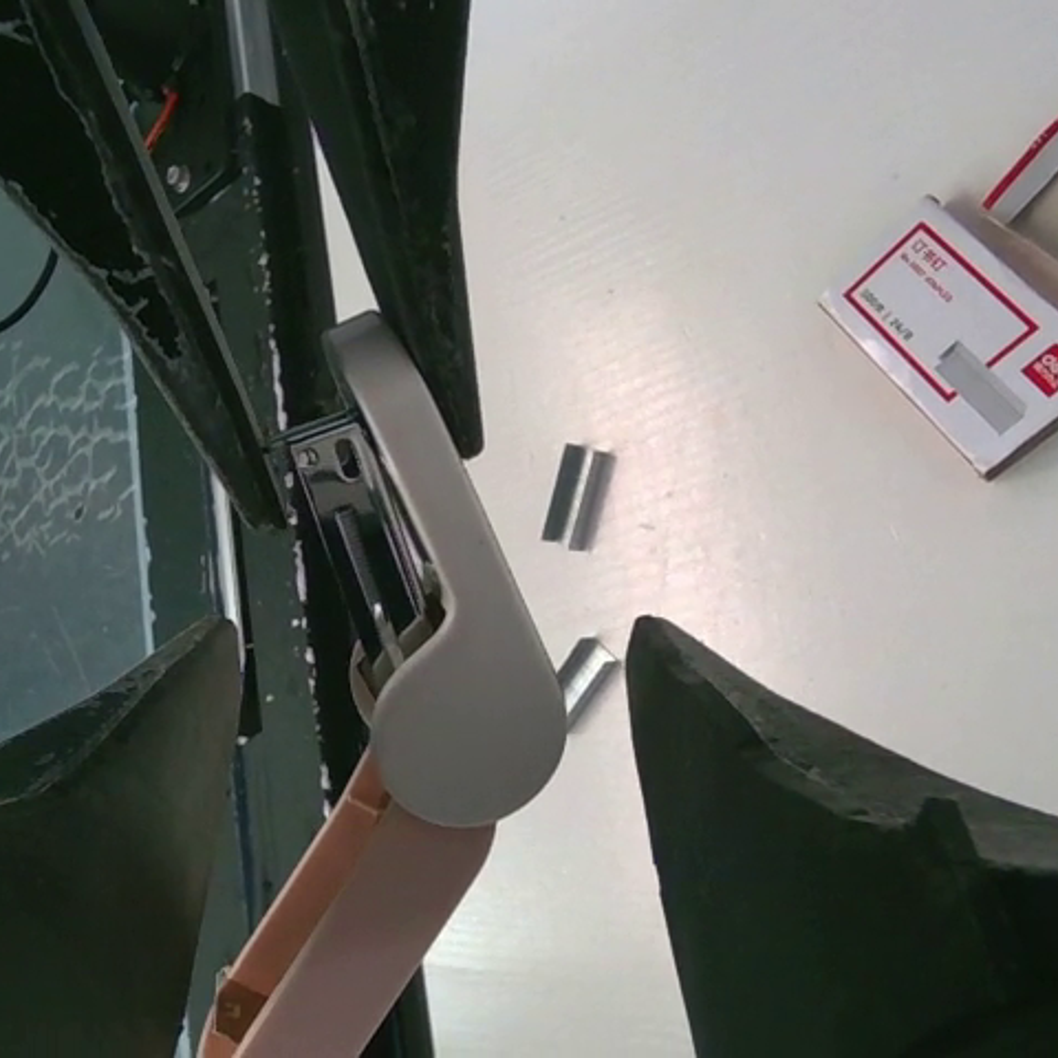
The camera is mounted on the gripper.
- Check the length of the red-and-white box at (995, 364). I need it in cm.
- 7 centimetres
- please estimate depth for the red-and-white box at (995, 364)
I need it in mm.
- 237 millimetres
